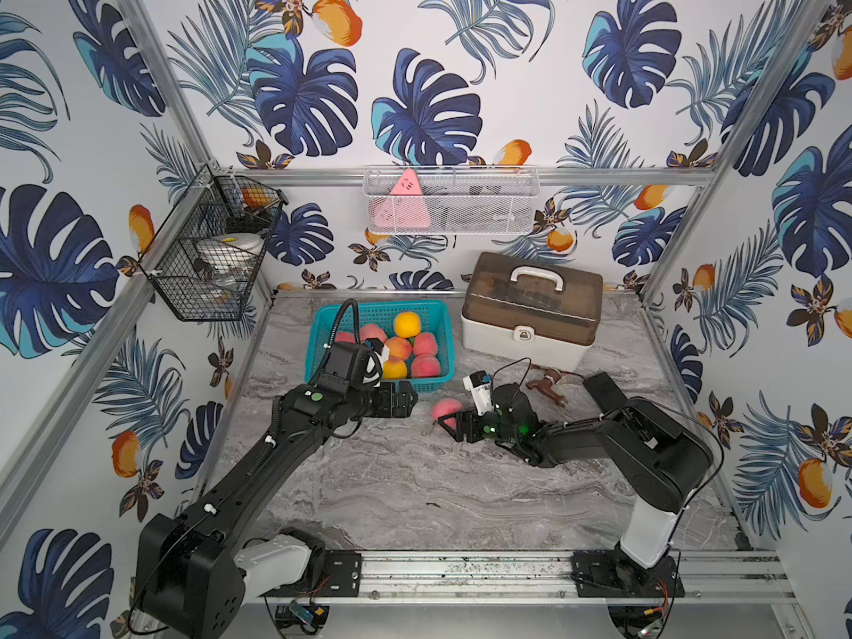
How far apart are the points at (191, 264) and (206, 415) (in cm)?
36.7
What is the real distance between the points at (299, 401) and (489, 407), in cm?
44.8
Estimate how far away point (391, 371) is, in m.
0.973
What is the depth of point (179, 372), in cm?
85.8
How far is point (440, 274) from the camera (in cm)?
123.0
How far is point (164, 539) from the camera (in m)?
0.399
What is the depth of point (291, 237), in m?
1.122
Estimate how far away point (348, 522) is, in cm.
82.2
